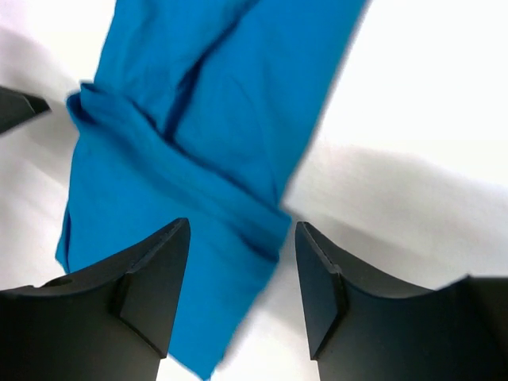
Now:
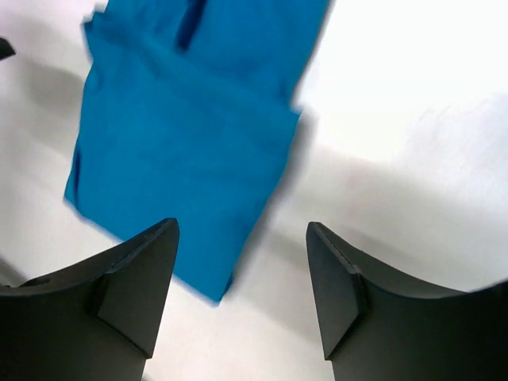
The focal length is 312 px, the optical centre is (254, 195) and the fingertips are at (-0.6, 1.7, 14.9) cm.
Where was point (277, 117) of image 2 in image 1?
[267, 217]
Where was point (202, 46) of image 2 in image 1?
[190, 131]
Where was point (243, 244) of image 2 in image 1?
[232, 331]
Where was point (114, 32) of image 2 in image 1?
[102, 104]
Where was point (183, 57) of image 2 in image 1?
[173, 143]
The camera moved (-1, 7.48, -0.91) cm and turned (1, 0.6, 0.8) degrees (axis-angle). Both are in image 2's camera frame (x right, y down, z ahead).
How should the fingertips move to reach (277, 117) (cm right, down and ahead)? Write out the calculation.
In image 1: (267, 217)
Lens distortion: small
With the camera's turn undone = (267, 217) rotated by (-1, -0.6, -0.8) degrees = (264, 222)
Disparity in y = 222 - 117 = 105 px
Pixels from centre = 222 - 195 = 27 px
Depth = (focal length × move down - pixels from centre × move ahead) / disparity = (312 × 7.48 - 27 × (-0.91)) / 105 = (2333.76 - (-24.57)) / 105 = 2358.33 / 105 = 22.5 cm
Right of the camera = (x - centre x) × depth / focal length = (277 - 254) × 22.5 / 312 = 1.7 cm
Down from the camera = (y - centre y) × depth / focal length = (117 - 195) × 22.5 / 312 = -5.6 cm
Offset = (right, down, depth) - fingertips = (1.7, -5.6, 22.5) - (-0.6, 1.7, 14.9) = (2.3, -7.3, 7.6) cm
If I closed now, would that point be between the fingertips? no
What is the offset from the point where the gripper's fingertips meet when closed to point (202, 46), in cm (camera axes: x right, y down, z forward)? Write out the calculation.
In image 1: (190, 131)
Lens distortion: small
With the camera's turn undone = (190, 131) rotated by (-1, -0.6, -0.8) degrees = (186, 137)
Disparity in y = 137 - 46 = 91 px
Pixels from centre = 137 - 195 = -58 px
Depth = (focal length × move down - pixels from centre × move ahead) / disparity = (312 × 7.48 - (-58) × (-0.91)) / 91 = (2333.76 - 52.78) / 91 = 2280.98 / 91 = 25.1 cm
Right of the camera = (x - centre x) × depth / focal length = (202 - 254) × 25.1 / 312 = -4.2 cm
Down from the camera = (y - centre y) × depth / focal length = (46 - 195) × 25.1 / 312 = -12.0 cm
Offset = (right, down, depth) - fingertips = (-4.2, -12.0, 25.1) - (-0.6, 1.7, 14.9) = (-3.6, -13.7, 10.2) cm
If I closed now, would that point be between the fingertips? no
